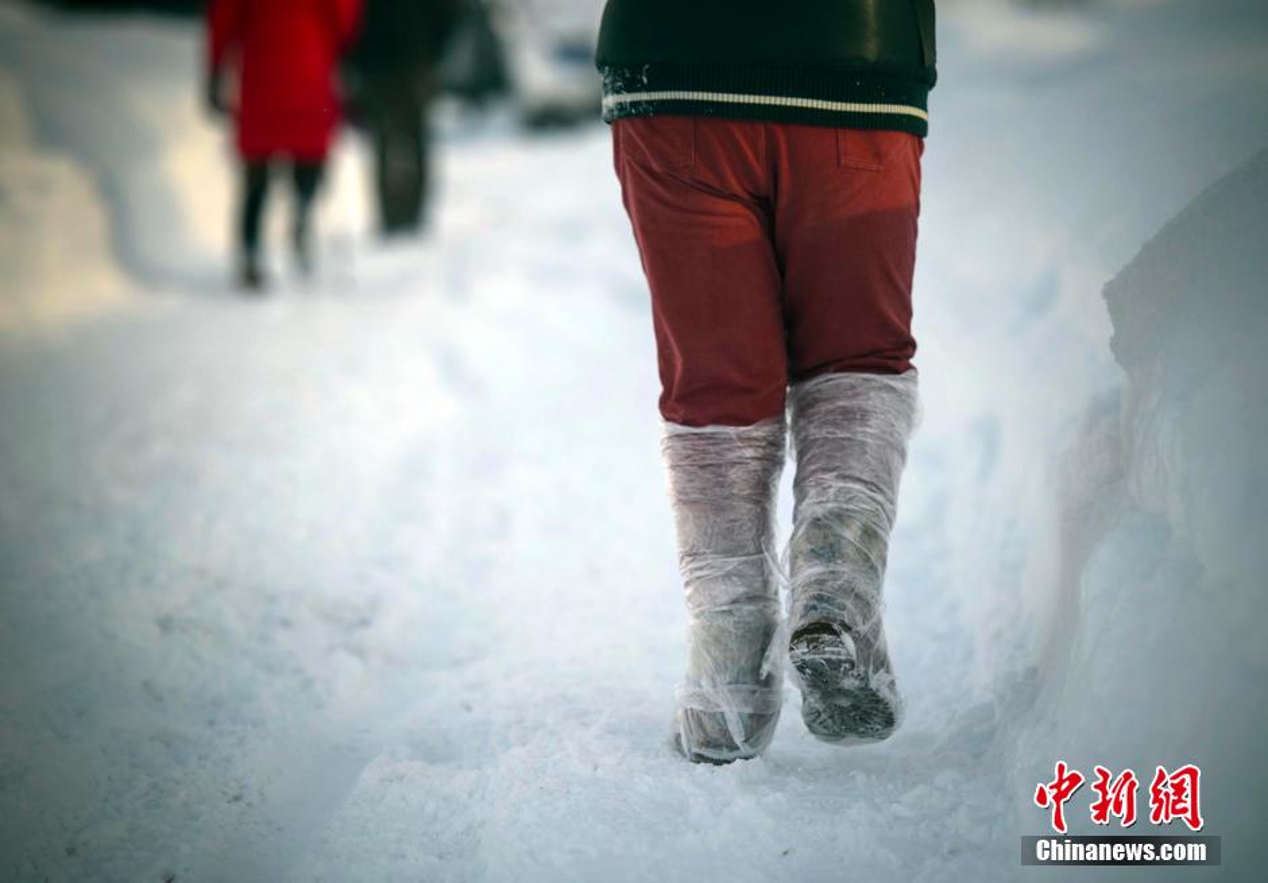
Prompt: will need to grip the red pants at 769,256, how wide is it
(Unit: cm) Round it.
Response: 36 centimetres

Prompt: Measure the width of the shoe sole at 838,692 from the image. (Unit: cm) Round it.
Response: Looks like 8 centimetres.

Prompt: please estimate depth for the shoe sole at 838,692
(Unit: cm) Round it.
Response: About 152 centimetres.

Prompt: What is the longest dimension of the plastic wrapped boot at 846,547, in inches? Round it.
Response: Estimated 18 inches.

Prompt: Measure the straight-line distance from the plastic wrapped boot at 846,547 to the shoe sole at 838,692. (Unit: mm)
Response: Roughly 173 millimetres.

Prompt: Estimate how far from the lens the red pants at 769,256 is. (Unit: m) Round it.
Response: Estimated at 1.65 metres.

